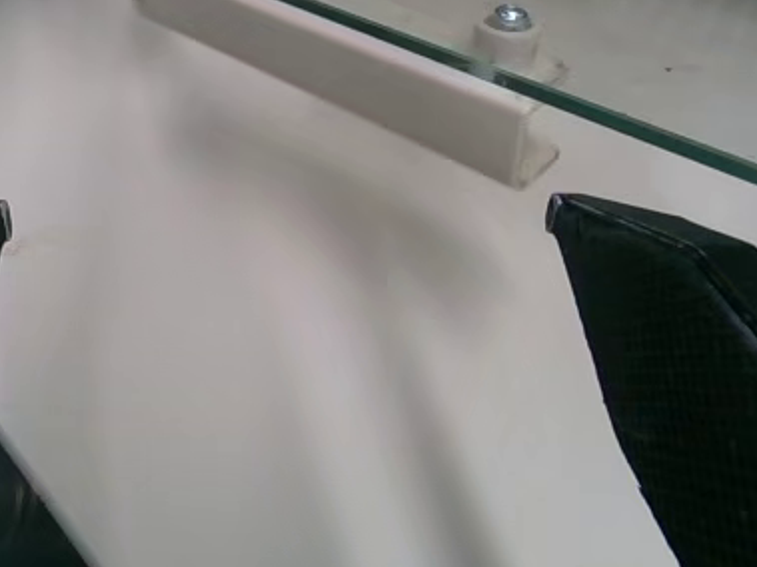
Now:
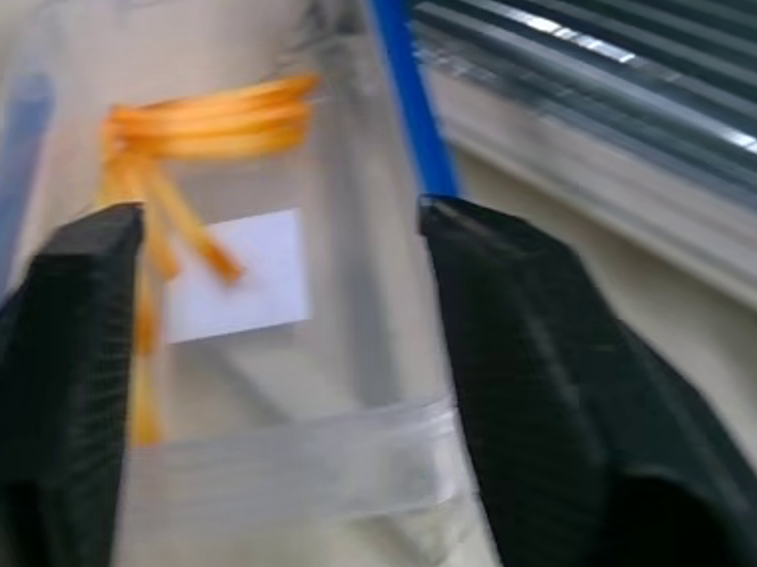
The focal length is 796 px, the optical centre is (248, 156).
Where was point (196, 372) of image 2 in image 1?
[219, 160]
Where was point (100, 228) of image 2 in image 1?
on the gripper
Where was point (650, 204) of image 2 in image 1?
out of view
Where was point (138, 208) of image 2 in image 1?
on the gripper
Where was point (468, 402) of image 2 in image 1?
on the gripper
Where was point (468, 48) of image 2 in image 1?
out of view
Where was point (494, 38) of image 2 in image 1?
out of view
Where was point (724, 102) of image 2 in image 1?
out of view
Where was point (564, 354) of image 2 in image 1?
on the gripper
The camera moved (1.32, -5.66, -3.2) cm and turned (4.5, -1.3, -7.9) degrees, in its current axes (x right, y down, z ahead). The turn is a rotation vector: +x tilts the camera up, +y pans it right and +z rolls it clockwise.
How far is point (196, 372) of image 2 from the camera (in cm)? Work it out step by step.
In image 1: (219, 160)
Lens distortion: small
Corrected for the turn = (219, 160) rotated by (-4.5, 1.3, 7.9) degrees = (232, 220)
Shift in y = 220 - 372 = -152 px
Pixels from centre = 220 - 156 = 64 px
Depth = (focal length · move down - pixels from centre · move ahead) / shift = (796 · (-5.66) - 64 · (-3.2)) / (-152) = (-4505.36 - (-204.8)) / (-152) = -4300.56 / (-152) = 28.3 cm
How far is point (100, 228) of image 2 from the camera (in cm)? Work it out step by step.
In image 1: it moves with the camera, so can't triangulate
Depth by eye ≈ 9.0 cm
